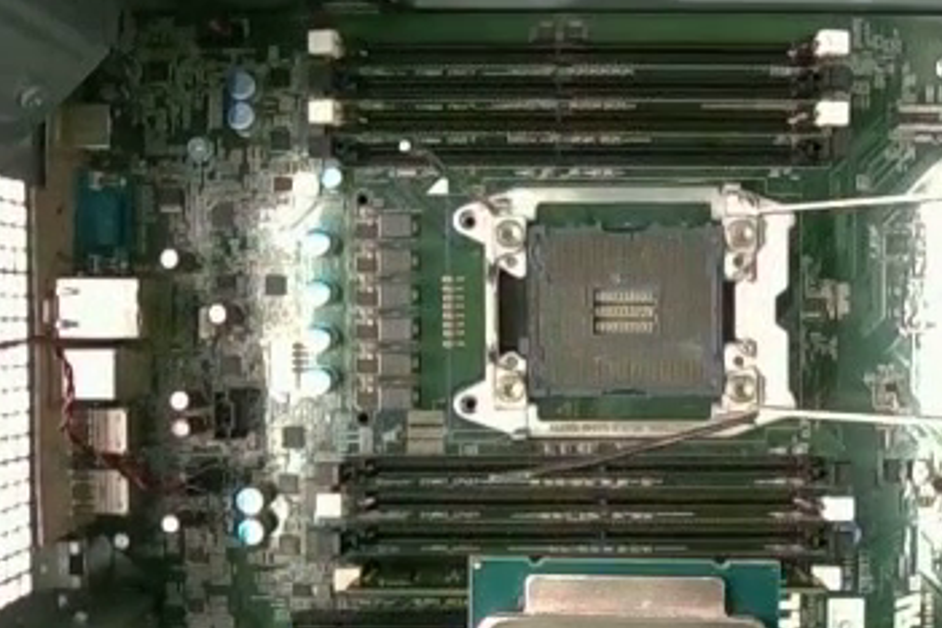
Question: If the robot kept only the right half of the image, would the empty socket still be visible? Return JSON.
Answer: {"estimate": "yes"}

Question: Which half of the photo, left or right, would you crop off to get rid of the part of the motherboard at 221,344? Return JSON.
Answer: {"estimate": "left"}

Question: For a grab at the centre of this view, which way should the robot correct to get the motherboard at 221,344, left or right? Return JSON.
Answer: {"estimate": "left"}

